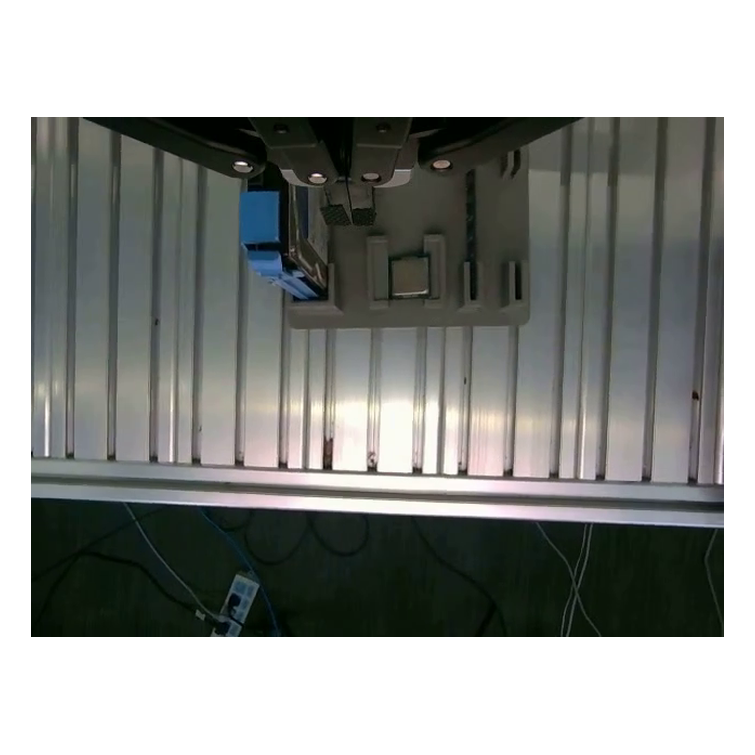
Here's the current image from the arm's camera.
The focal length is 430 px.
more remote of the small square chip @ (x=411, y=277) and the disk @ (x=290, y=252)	the small square chip
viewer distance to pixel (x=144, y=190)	0.38 meters
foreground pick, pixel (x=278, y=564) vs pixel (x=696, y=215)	pixel (x=696, y=215)
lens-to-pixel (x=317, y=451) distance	0.38 meters
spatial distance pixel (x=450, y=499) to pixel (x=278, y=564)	1.01 meters
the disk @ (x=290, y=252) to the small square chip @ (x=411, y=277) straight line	0.15 meters
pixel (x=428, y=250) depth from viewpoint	0.36 meters
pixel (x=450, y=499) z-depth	0.38 meters
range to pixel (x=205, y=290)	0.38 meters
